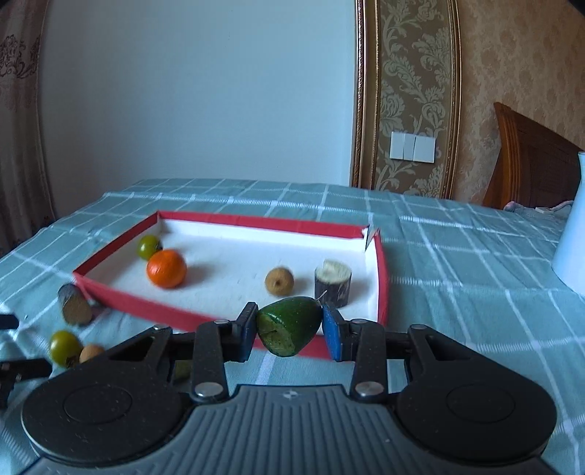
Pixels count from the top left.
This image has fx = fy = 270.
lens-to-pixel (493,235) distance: 42.0 cm
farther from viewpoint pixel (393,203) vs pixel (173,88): pixel (173,88)
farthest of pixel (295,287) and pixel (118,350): pixel (295,287)
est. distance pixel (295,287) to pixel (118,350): 22.5 cm
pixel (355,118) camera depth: 75.3 cm
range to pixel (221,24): 66.6 cm
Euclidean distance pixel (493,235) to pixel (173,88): 99.2 cm
